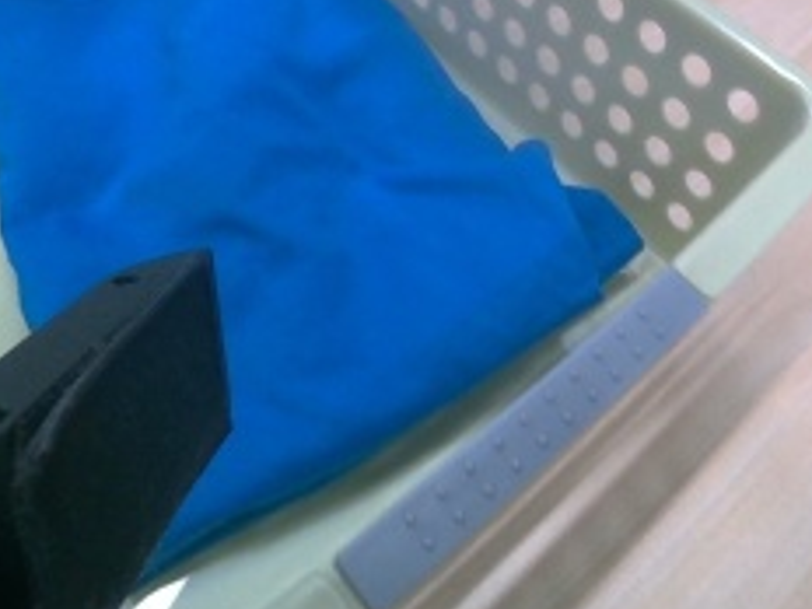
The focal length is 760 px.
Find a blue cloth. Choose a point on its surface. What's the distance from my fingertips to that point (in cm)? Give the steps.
Where the fingertips would meet: pixel (551, 281), depth ~ 11.4 cm
Blue cloth: pixel (253, 141), depth ~ 21.8 cm
Forward = object depth - fingertip depth = 21.8 - 11.4 = 10.4 cm
Right of the fingertips ~ -7.7 cm
Down from the fingertips ~ -3.3 cm
Total distance = sqrt(forward**2 + right**2 + down**2) = sqrt(10.4**2 + (-7.7)**2 + (-3.3)**2) = 13.4 cm
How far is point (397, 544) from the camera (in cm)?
11.2
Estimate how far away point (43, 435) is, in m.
0.061
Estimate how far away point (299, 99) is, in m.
0.232
